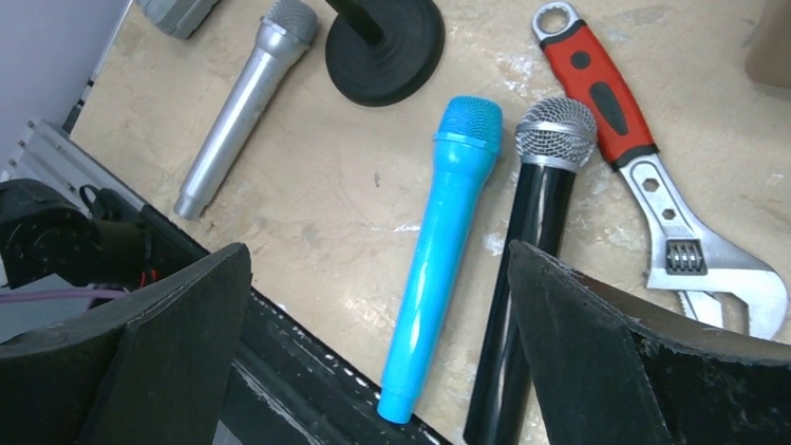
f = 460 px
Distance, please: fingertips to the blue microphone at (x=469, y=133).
18.4 centimeters
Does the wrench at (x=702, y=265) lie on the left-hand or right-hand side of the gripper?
right
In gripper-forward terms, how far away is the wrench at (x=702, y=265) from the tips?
7.1 centimeters
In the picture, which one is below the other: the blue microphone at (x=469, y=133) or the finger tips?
the finger tips
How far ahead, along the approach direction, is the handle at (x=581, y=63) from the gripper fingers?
20.0 centimeters
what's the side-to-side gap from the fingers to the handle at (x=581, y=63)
14.1 centimeters right
